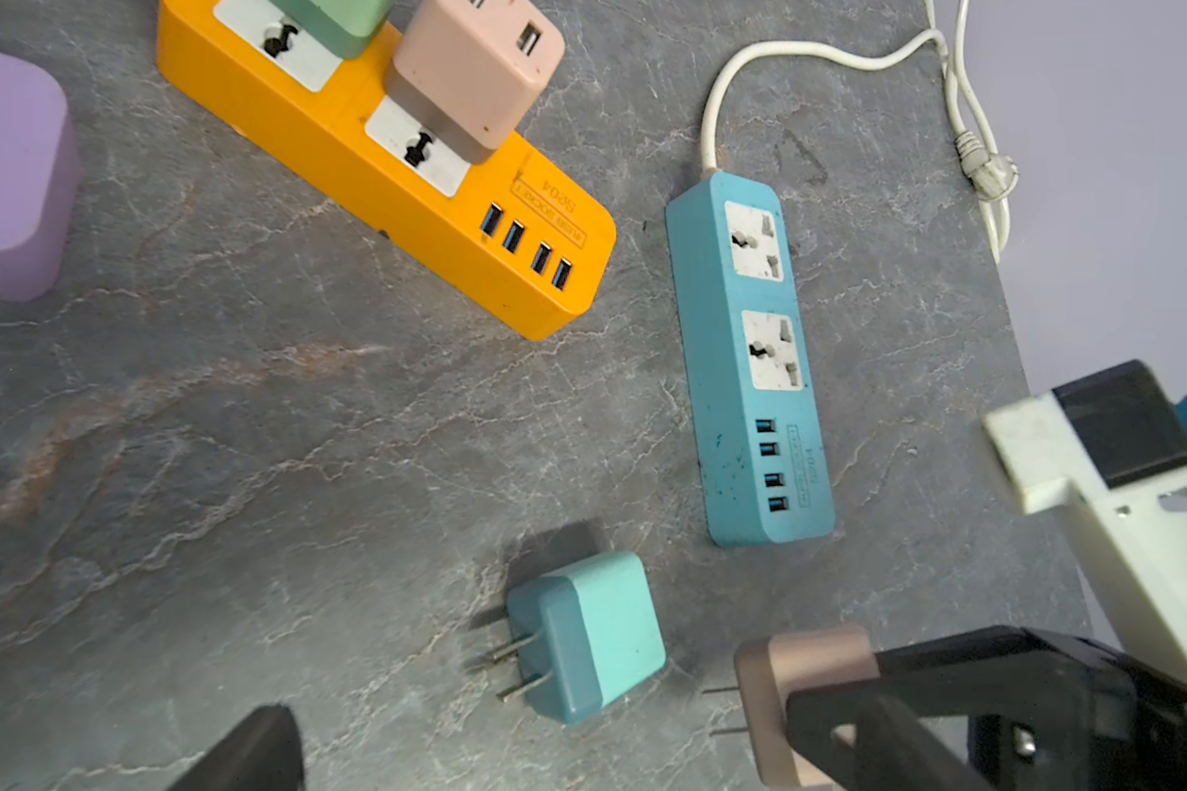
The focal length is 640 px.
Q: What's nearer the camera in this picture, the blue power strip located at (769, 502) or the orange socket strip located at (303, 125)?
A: the orange socket strip
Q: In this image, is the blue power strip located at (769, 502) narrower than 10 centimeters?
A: yes
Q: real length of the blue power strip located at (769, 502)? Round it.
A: approx. 15 centimeters
